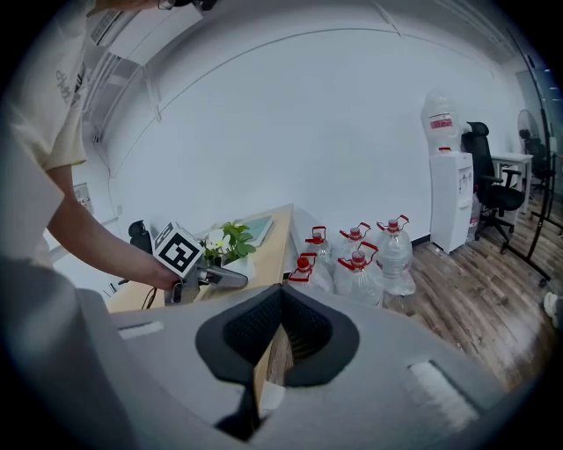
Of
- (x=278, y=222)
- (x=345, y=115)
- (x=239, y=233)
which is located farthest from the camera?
(x=345, y=115)

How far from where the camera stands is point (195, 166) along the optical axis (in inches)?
39.12

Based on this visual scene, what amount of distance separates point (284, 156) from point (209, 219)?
0.850 metres

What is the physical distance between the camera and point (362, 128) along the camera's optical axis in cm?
73.6

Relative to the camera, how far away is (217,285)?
0.242 m

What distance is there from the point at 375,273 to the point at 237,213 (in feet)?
3.355

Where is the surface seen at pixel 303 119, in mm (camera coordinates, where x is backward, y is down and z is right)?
(-778, -702, 142)

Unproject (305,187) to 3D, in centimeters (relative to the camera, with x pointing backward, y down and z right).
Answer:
(-93.3, -24.1, 16.7)

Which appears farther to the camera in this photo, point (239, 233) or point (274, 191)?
point (274, 191)

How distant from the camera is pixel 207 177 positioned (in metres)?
1.014

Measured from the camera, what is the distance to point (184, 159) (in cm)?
98.5

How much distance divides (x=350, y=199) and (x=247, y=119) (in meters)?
0.963

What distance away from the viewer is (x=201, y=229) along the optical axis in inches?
46.88

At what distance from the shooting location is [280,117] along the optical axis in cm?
79.2

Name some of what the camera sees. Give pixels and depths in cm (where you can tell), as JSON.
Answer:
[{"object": "office chair", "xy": [488, 167]}, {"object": "pot", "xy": [235, 263], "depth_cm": 27.2}, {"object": "water dispenser", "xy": [449, 193]}]

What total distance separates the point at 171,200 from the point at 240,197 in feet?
2.756

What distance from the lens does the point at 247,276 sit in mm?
286

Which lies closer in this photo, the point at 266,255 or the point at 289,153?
the point at 266,255
